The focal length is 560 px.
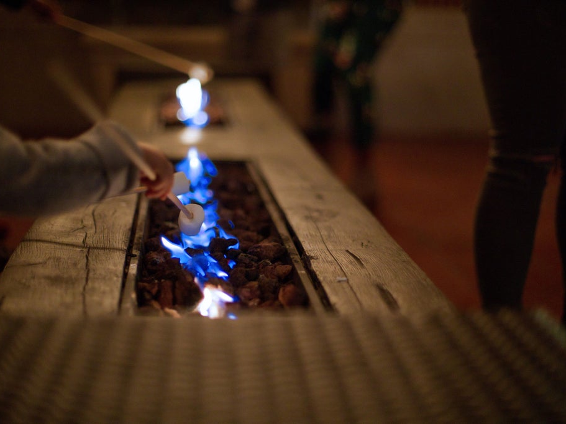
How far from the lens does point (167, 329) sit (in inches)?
23.9

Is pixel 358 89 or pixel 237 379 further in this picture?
pixel 358 89

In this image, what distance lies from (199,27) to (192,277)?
3.22 meters

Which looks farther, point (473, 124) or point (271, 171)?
point (473, 124)

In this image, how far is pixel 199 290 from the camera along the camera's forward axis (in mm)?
877

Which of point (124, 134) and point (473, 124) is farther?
point (473, 124)

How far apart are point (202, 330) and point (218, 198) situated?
73cm

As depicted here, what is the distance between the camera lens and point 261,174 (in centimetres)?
141

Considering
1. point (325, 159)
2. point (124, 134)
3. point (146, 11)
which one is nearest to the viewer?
point (124, 134)

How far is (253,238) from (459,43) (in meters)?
3.20

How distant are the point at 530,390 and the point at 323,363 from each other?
0.67ft

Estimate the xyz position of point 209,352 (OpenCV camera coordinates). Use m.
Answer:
(-0.08, 0.15, 0.58)

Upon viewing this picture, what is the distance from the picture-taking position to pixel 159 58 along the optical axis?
9.08 ft

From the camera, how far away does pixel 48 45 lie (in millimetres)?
3469

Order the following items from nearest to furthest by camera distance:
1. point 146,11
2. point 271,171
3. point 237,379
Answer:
point 237,379
point 271,171
point 146,11

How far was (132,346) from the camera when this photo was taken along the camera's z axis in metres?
0.58

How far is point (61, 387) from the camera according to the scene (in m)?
0.53

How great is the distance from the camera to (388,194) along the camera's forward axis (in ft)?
8.35

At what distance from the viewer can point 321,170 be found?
143 cm

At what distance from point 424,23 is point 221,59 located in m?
1.38

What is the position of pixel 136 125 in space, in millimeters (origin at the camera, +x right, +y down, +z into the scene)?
(-498, -296, 1910)

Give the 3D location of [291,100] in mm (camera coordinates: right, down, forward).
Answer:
(53, -730, 3670)

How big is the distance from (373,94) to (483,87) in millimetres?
1379
